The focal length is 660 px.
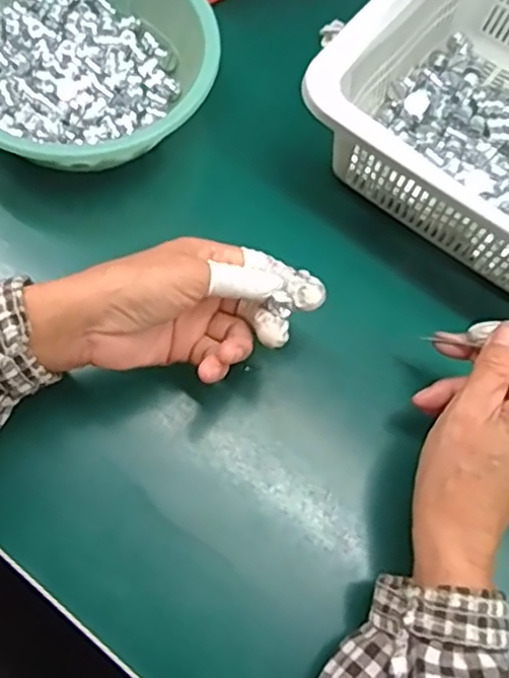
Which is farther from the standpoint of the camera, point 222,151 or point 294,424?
point 222,151

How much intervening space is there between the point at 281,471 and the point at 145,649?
120 mm

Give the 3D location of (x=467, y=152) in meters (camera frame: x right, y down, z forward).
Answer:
(0.147, -0.133, 0.481)

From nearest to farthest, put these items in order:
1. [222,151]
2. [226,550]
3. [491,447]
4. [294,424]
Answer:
[491,447] → [226,550] → [294,424] → [222,151]

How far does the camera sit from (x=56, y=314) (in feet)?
1.053

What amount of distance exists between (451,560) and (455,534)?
12 millimetres

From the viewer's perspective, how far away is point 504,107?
1.649 feet

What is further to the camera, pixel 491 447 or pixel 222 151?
pixel 222 151

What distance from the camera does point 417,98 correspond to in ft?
1.584

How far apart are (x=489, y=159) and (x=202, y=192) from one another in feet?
0.667

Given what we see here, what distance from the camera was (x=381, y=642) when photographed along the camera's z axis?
1.084 feet

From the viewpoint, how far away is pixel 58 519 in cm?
36.5

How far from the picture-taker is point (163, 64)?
18.97 inches

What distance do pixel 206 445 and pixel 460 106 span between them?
12.26 inches

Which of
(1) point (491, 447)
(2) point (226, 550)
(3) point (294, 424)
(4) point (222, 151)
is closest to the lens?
(1) point (491, 447)

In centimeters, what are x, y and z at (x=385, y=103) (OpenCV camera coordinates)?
(9.4, -17.4, 49.4)

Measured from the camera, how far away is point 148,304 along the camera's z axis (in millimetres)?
332

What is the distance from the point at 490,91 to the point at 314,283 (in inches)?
9.66

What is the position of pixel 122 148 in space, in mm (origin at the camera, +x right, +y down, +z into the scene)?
(-86, -123, 412)

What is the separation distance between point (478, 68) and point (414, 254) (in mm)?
172

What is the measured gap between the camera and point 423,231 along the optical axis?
44.7cm

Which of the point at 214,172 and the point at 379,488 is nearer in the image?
the point at 379,488

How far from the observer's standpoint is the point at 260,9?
0.540 meters
